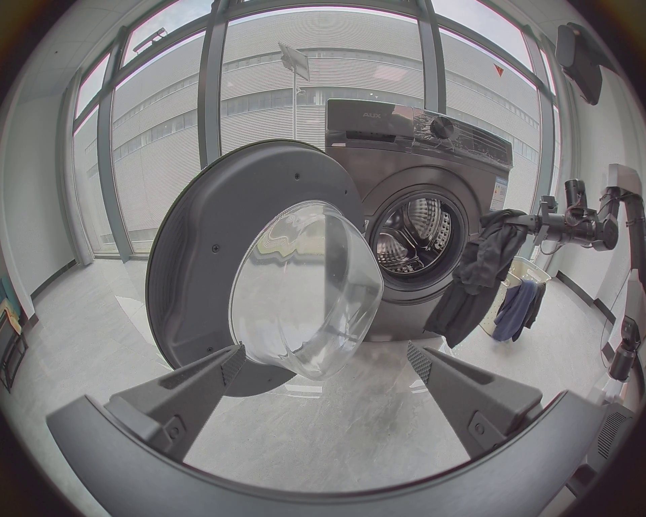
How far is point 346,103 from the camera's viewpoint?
32.3 centimetres

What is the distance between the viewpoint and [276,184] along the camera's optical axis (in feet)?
0.600

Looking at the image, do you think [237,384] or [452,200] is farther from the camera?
[452,200]

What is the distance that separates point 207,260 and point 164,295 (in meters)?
0.055

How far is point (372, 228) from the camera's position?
0.476 meters

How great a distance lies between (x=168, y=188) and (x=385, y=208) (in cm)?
165.7

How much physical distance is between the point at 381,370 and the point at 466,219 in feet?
2.006

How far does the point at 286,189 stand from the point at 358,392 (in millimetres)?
657

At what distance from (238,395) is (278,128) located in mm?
1307

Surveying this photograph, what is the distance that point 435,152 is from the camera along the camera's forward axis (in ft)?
1.167

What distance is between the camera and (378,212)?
455 millimetres

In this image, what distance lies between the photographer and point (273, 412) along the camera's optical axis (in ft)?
1.440

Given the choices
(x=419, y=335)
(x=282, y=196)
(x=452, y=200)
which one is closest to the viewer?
(x=282, y=196)

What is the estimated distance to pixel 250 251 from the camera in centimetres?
18.4

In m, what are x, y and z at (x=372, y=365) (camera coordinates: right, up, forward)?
(0.195, -0.425, 0.605)

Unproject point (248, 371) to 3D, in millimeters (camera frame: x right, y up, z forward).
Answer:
(-114, -173, 223)

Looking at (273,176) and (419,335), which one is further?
(419,335)

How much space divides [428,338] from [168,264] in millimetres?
910

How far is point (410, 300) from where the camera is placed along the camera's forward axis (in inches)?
22.96

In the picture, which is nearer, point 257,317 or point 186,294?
point 186,294

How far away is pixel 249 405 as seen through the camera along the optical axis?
1.478ft

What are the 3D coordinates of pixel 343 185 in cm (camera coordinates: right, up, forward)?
(3.5, 12.7, 29.3)

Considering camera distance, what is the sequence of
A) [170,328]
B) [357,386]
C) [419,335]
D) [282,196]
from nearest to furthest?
[170,328] → [282,196] → [357,386] → [419,335]
